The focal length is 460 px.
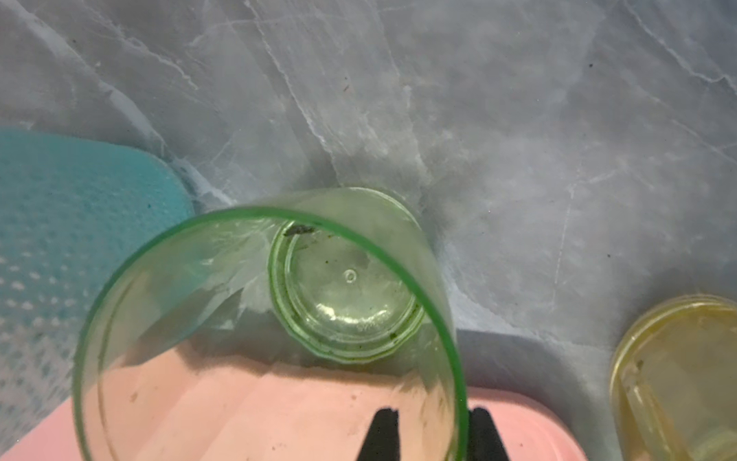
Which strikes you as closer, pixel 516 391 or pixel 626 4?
pixel 626 4

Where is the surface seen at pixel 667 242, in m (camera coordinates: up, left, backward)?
(-0.004, -0.103, -0.146)

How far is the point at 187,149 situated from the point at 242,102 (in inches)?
0.99

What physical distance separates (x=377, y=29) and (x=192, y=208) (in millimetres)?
87

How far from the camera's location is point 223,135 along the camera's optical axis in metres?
0.168

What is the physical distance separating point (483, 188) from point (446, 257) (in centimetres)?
2.6

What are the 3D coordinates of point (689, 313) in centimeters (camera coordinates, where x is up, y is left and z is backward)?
(-2.7, -11.0, -14.6)

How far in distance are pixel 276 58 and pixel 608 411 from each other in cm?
16.4

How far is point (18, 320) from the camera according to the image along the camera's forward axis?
0.106m

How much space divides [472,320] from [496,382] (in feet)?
0.076

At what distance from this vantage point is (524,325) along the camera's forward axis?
16.1 centimetres

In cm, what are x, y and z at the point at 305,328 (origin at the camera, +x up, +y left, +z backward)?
(-3.0, 2.0, -17.1)

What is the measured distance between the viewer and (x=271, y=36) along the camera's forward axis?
15.8 centimetres

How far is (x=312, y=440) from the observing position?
0.466ft

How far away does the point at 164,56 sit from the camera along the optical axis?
0.166m

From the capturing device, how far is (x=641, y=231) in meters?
0.147

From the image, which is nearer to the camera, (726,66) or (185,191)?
(726,66)

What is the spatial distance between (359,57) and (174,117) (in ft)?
0.221

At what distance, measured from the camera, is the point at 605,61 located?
0.138 meters

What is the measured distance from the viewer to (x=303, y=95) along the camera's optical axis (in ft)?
0.524
